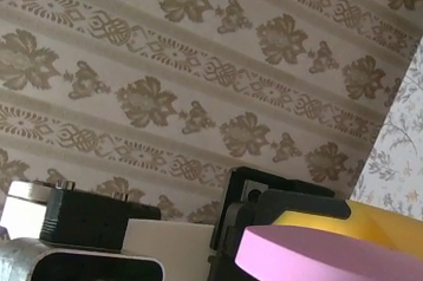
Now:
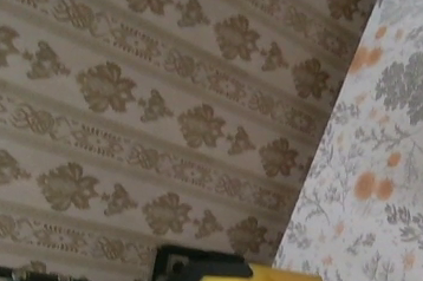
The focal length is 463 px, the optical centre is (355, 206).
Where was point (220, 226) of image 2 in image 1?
[298, 150]
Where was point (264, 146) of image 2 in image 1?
[348, 65]
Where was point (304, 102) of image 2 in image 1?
[394, 14]
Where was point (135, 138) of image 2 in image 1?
[212, 52]
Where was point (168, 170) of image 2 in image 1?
[246, 88]
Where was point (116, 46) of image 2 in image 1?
out of view
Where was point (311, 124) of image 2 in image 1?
[401, 41]
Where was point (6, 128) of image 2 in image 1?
[84, 37]
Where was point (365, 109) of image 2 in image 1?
out of view
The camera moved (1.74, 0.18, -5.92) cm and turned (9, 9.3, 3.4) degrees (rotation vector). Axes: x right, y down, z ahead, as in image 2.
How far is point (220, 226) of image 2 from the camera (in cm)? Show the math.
Match in image 1: (298, 150)
Lens distortion: small
Corrected for the turn = (298, 150) rotated by (-9, -9.3, -3.4) degrees = (219, 228)
Shift in y = 228 - 226 = 2 px, too small to triangulate
Depth ≈ 74.2 cm
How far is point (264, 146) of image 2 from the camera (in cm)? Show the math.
Match in image 1: (348, 65)
Lens distortion: small
Corrected for the turn = (348, 65) rotated by (-9, -9.3, -3.4) degrees = (267, 143)
Shift in x = 267 - 264 = 3 px, too small to triangulate
Depth ≈ 75.1 cm
